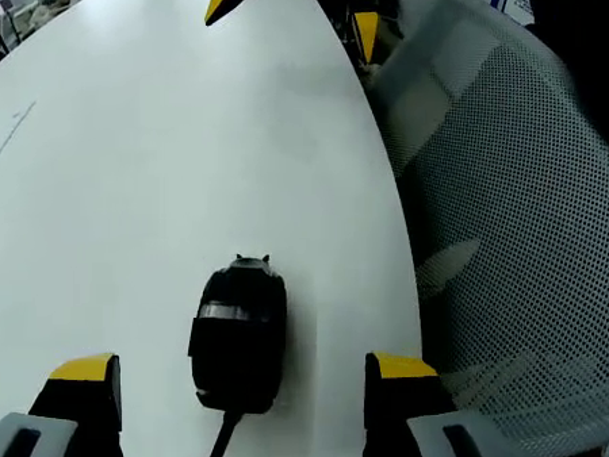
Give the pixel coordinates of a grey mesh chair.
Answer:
[516, 226]

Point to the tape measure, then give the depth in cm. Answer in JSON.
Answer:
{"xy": [238, 335], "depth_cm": 12.0}

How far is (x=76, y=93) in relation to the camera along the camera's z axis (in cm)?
32.9

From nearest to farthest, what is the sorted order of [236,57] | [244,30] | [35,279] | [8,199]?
[35,279] < [8,199] < [236,57] < [244,30]

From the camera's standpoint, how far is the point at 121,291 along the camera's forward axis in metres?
0.198

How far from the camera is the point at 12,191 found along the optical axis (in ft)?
0.741

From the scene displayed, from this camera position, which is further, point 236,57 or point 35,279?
point 236,57

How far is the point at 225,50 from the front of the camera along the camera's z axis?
397 millimetres

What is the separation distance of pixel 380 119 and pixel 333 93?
2.86 inches

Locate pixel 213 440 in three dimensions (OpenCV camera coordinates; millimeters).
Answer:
(-57, 152, 155)

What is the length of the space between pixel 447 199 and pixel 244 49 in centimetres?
38.5

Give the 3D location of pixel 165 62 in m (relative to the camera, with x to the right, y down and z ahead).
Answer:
(-0.218, -0.274, 0.373)

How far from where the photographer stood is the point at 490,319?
0.185 meters

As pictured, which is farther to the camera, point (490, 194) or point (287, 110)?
point (287, 110)

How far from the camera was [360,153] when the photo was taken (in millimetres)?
298

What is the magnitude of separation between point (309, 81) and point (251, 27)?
0.778 feet

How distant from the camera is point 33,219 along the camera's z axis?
0.701 ft

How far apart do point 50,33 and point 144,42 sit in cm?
69.1

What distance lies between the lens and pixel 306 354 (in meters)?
0.196
